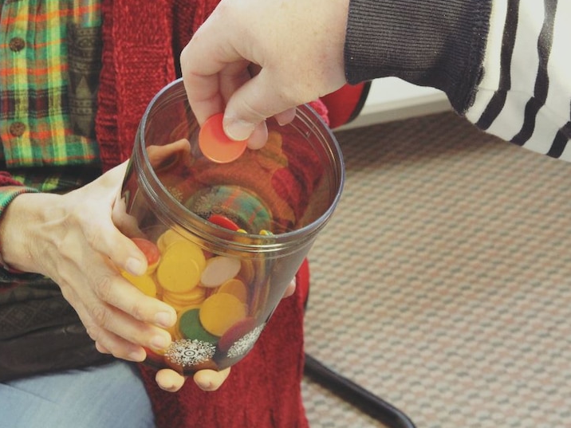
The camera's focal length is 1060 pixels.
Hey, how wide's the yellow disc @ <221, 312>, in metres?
roughly 0.032m
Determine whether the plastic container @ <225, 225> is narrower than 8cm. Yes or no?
no
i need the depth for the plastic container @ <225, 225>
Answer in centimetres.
roughly 73.8cm
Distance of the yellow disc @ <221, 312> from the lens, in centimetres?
roughly 71.2cm
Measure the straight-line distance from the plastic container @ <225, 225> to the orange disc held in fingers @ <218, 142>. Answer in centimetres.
roughly 6.0cm
